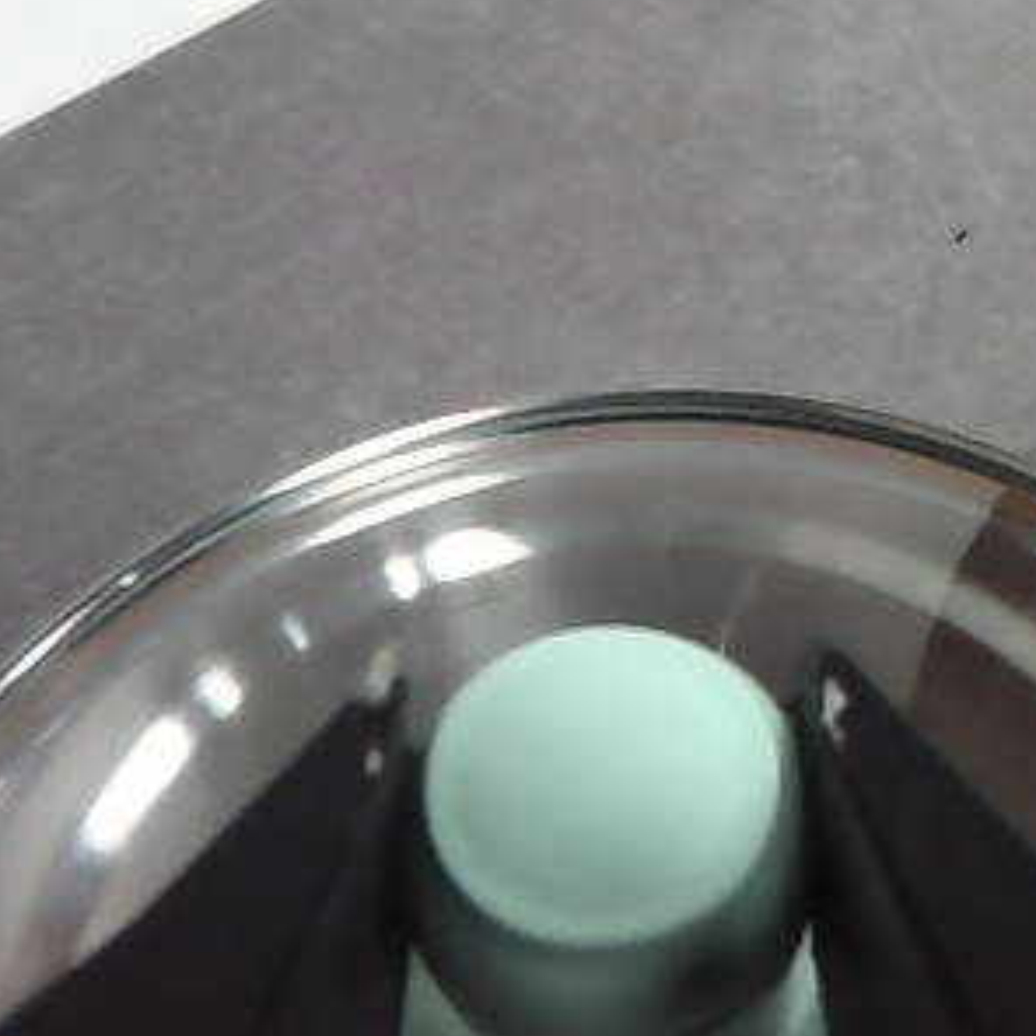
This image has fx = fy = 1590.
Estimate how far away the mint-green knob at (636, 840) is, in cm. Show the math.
Actual span ≈ 2.4 cm
Opposite edges: (425, 840), (796, 840)
Span in pixels = 796 − 425 = 371 px
Distance = focal length × actual span ÷ span in pixels = 1590 × 2.4 ÷ 371 = 10.3 cm
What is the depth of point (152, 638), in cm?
17.8
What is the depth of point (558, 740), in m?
0.109
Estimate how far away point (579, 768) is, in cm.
10.7
